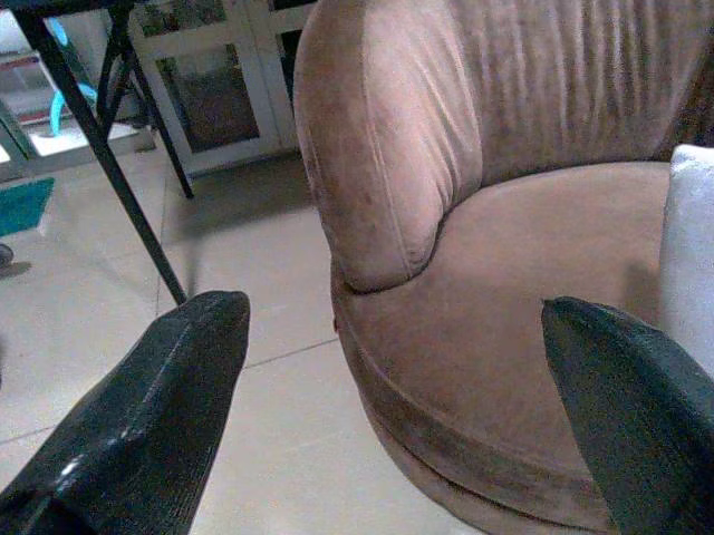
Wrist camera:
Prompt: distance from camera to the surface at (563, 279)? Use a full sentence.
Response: Along the camera's viewing axis, the surface at (563, 279) is 53.5 centimeters out.

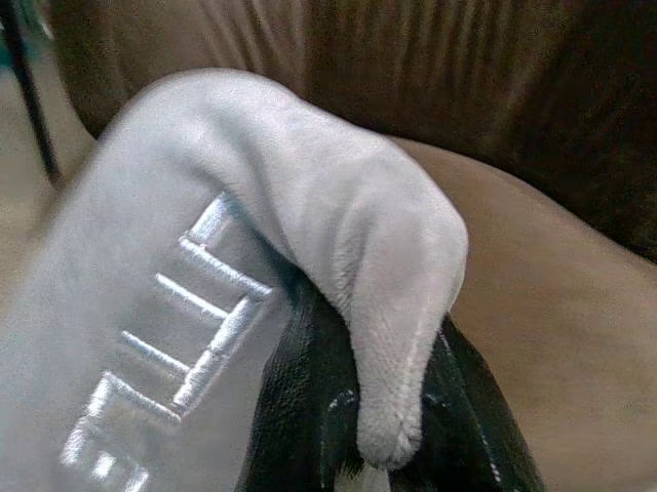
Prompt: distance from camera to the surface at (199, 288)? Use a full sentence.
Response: Along the camera's viewing axis, the surface at (199, 288) is 10.4 centimeters out.

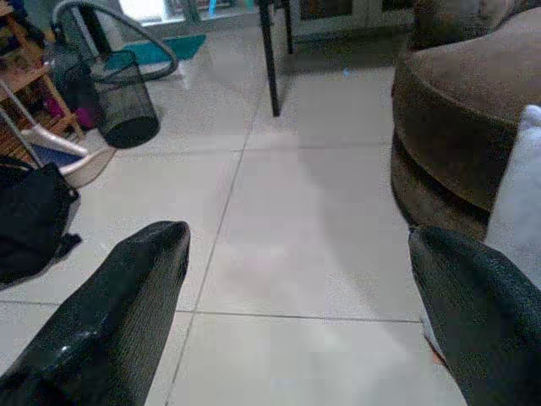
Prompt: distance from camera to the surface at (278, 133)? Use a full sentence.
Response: Along the camera's viewing axis, the surface at (278, 133) is 112.5 centimeters out.

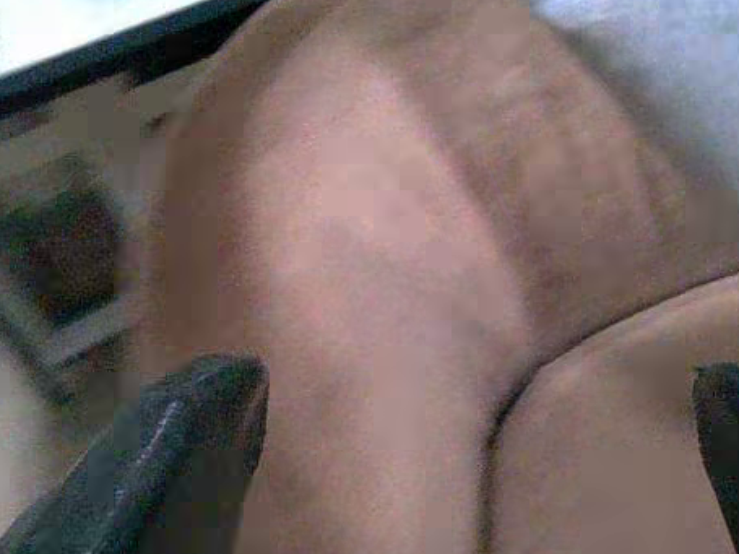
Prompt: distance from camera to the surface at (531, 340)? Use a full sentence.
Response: Along the camera's viewing axis, the surface at (531, 340) is 56.2 centimeters out.

